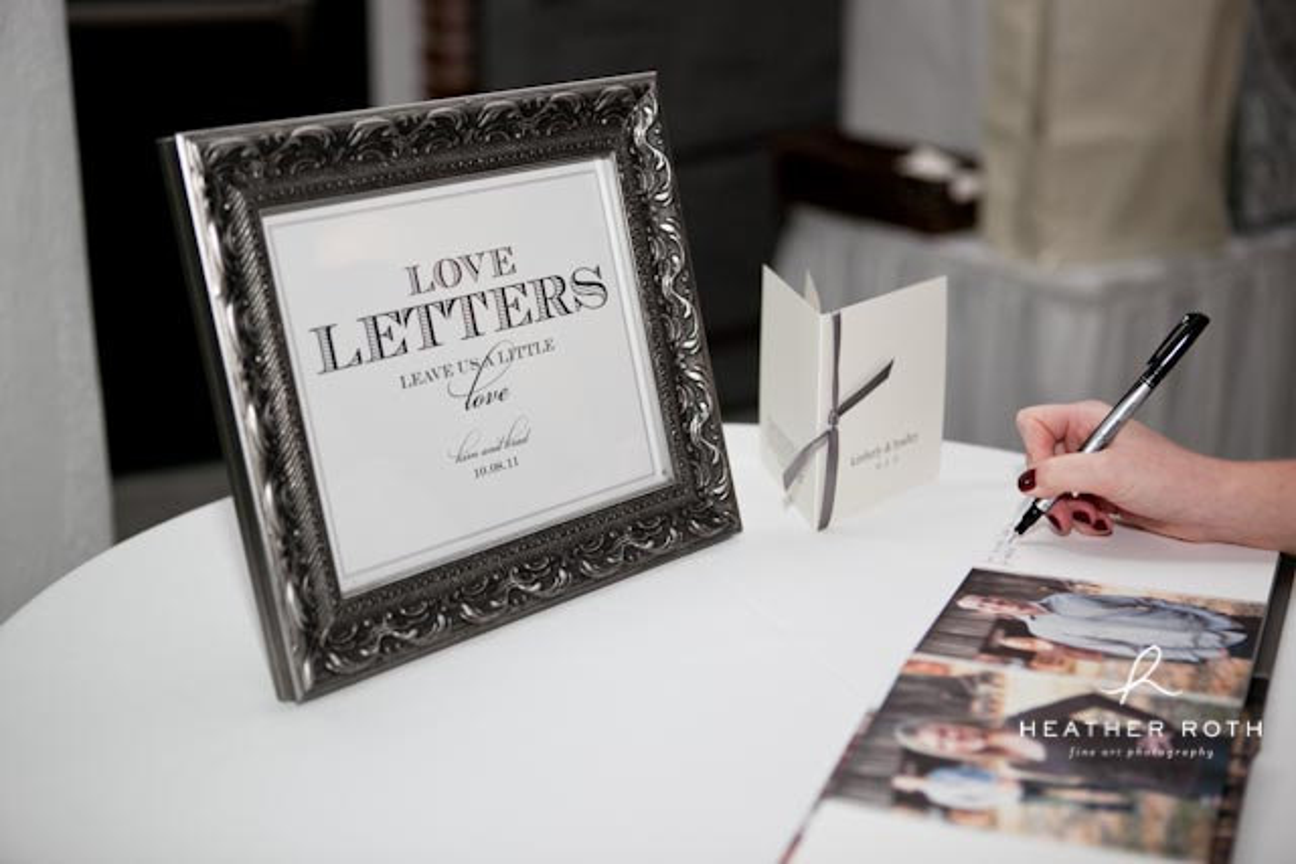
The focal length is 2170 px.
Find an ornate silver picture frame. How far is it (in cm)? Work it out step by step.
Pixel: (448, 361)
Edge pixels: (424, 652), (466, 100)
Span in the image = √((466 - 424)² + (652 - 100)²) = 554 px
Actual span ≈ 29.5 cm
Depth = focal length · actual span / span in the image = 2170 · 29.5 / 554 = 115.6 cm
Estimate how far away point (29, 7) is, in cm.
144.3
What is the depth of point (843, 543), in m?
1.269
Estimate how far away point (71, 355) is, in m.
1.553
